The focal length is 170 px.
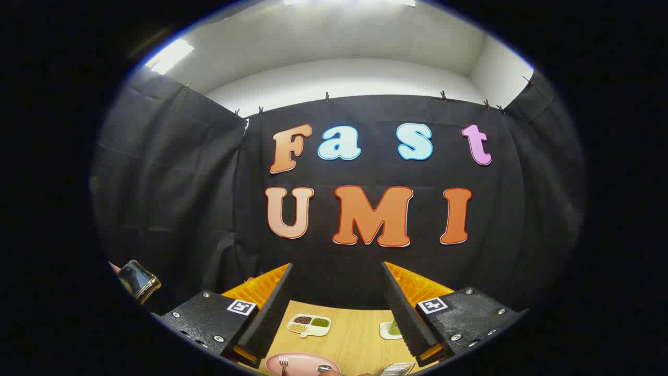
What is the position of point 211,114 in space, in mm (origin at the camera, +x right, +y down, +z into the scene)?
(-920, -670, 839)

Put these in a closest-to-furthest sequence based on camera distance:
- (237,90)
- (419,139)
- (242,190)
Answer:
(419,139) < (242,190) < (237,90)

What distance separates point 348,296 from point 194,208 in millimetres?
961

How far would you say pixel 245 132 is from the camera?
3.527ft

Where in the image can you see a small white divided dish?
(309, 325)

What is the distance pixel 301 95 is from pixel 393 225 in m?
1.155

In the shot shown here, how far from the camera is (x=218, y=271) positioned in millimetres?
708

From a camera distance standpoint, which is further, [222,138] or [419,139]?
[222,138]

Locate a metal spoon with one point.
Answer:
[324, 368]

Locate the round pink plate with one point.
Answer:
(298, 361)

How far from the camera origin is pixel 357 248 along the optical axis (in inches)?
28.74

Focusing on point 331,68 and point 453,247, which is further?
point 331,68

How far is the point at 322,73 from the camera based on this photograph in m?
1.030

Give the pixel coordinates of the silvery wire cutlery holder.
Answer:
(396,369)

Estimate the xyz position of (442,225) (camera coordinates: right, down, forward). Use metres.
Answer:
(0.453, 0.153, 0.642)

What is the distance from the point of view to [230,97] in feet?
4.144

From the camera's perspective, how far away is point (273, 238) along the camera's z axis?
0.861 m

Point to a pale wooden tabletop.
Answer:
[355, 334]

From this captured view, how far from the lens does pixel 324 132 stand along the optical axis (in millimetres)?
872

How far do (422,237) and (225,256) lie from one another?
41.31 inches

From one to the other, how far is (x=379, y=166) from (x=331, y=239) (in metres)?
0.450

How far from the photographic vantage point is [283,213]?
857mm
